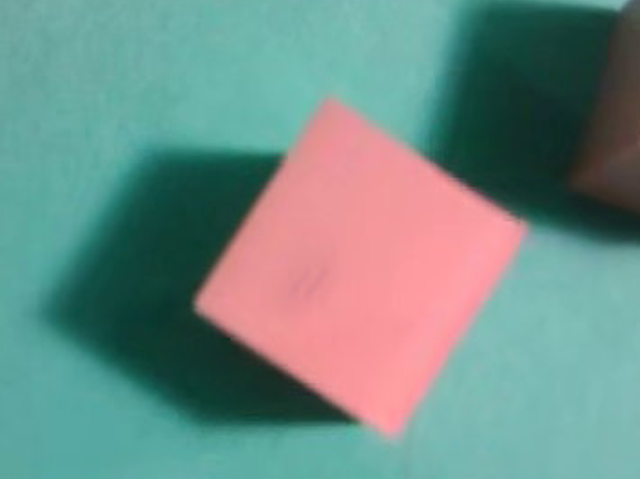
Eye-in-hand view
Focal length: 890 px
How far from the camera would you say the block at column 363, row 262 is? The depth of the block at column 363, row 262 is 10.8 cm.
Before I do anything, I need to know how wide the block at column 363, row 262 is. Width-wise, the block at column 363, row 262 comes in at 3.0 cm.
